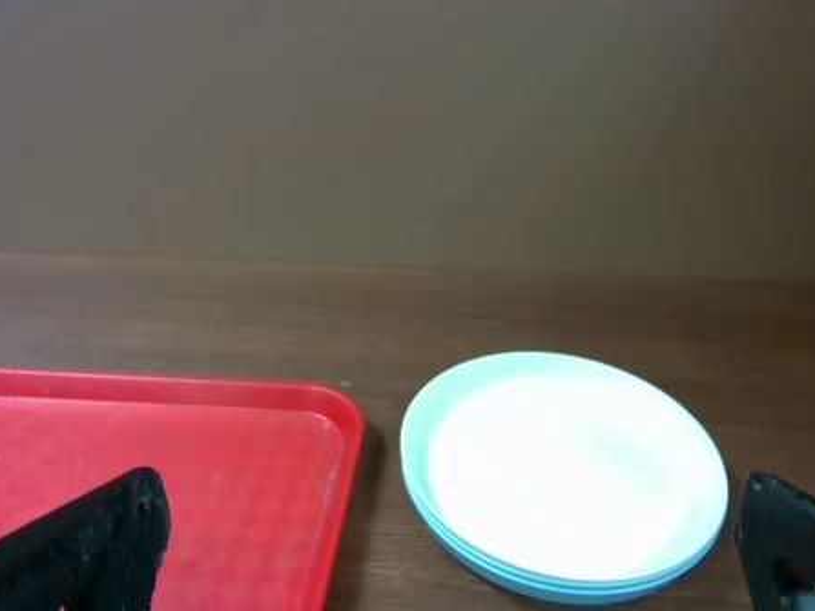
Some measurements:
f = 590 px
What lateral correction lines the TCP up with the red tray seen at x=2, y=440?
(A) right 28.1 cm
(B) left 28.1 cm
(B)
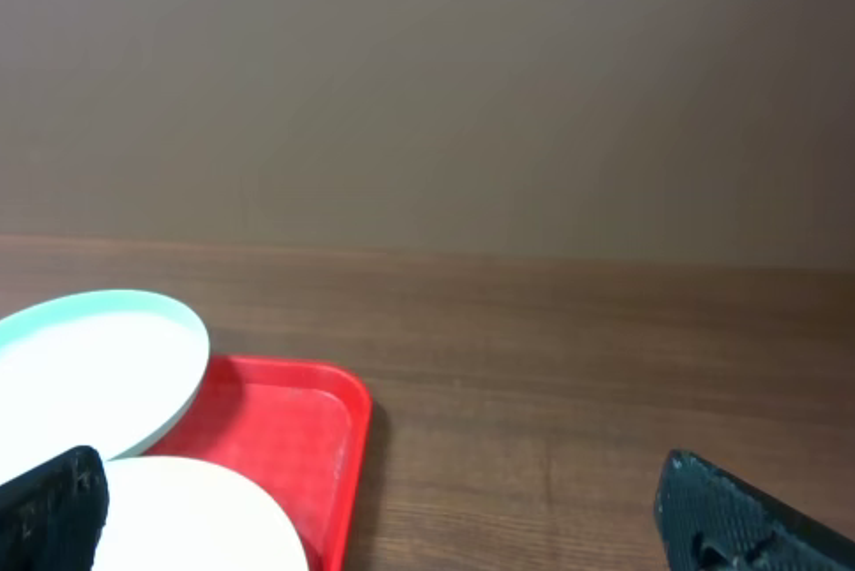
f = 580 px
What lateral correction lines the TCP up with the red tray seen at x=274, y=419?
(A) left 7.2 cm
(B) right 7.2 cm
(A)
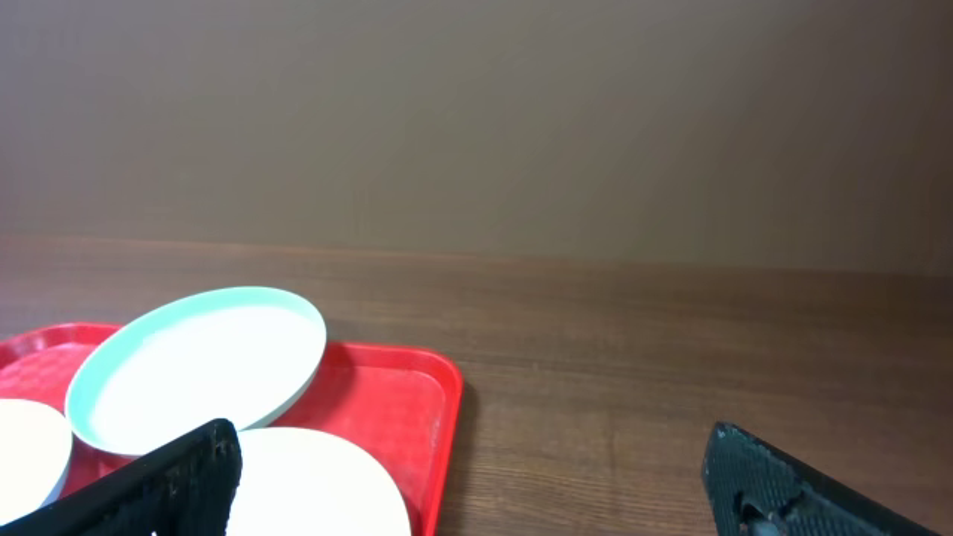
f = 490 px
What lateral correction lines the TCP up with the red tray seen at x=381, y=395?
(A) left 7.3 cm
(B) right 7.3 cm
(A)
